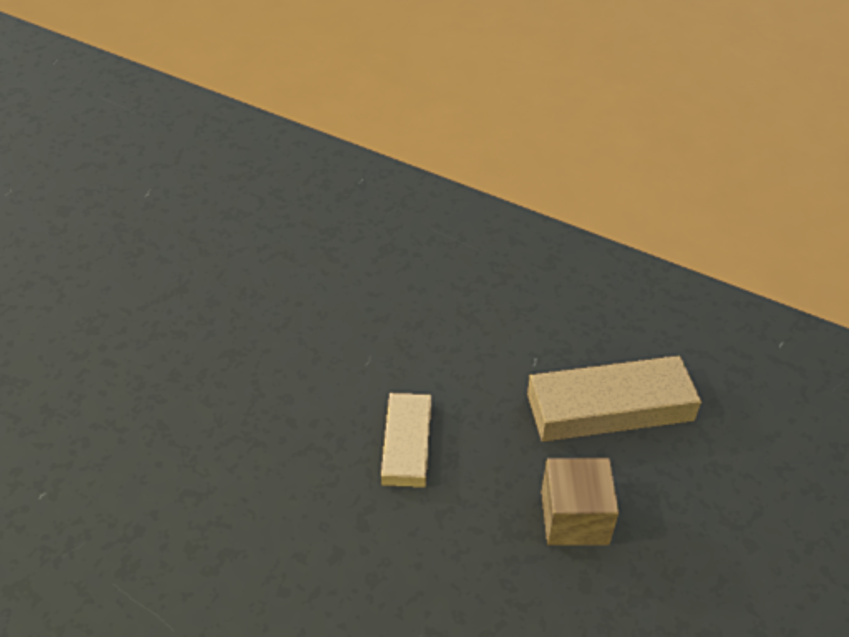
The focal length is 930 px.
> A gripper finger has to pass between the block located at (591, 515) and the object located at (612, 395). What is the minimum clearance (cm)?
approximately 3.0 centimetres
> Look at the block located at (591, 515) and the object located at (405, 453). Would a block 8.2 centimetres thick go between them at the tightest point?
no
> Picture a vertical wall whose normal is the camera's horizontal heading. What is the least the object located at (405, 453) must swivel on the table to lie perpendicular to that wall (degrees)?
approximately 3°
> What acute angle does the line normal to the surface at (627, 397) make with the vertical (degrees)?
approximately 0°
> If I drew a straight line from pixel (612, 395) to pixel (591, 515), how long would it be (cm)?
approximately 7.9 centimetres
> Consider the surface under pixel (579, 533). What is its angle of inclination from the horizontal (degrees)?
approximately 90°
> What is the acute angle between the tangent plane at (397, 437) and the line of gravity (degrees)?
approximately 90°
